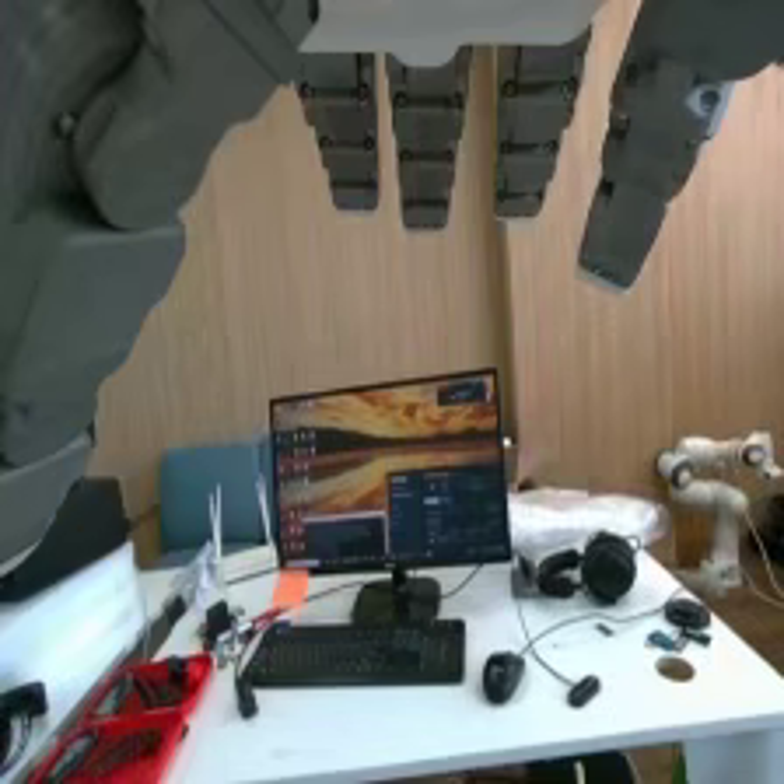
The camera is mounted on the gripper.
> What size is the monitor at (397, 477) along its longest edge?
0.530m
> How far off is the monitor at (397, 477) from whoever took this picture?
1.097m
